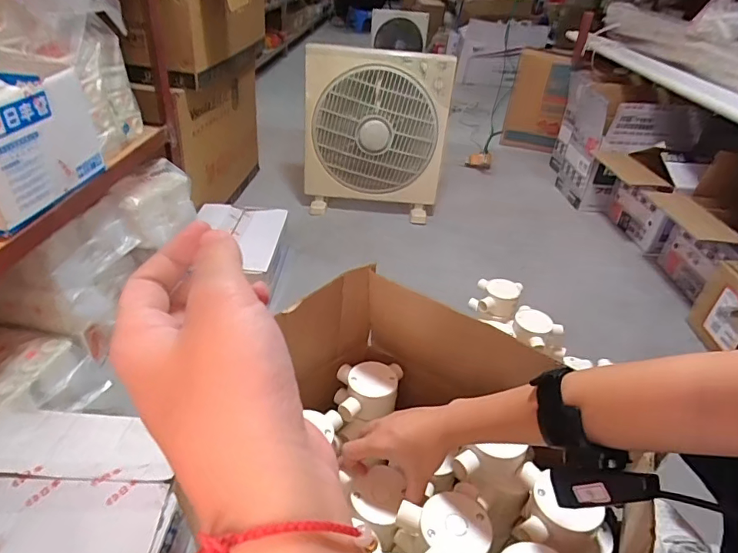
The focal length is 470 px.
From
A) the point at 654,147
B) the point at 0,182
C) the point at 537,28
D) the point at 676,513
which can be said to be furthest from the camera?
the point at 537,28

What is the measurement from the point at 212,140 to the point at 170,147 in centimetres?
20.2

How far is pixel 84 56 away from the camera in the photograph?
65.7 cm

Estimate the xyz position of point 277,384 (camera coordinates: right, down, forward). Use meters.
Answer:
(-0.026, 0.030, 0.132)

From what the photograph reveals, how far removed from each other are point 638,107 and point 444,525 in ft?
4.021

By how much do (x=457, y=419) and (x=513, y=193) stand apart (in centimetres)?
122.6

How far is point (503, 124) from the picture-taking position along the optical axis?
180.2 centimetres

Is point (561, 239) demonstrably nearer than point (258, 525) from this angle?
No

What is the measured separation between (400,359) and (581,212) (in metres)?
1.063

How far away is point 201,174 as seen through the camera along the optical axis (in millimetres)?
1069

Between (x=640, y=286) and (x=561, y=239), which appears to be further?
(x=561, y=239)

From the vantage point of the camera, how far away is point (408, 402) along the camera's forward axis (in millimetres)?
702

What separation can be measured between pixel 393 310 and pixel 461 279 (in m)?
0.678

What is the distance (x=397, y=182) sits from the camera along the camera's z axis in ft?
4.258

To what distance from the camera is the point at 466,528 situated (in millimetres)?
416

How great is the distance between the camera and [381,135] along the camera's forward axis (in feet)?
3.934

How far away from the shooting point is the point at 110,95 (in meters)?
0.726

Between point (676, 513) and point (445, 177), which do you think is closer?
point (676, 513)

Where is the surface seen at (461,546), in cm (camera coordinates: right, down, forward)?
(7.9, 22.9, 39.8)

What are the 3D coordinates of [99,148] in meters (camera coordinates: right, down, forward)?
(-0.388, -0.184, 0.675)

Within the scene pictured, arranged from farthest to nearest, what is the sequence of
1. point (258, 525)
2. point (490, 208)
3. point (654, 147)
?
point (490, 208), point (654, 147), point (258, 525)

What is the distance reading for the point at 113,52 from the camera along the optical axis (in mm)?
737
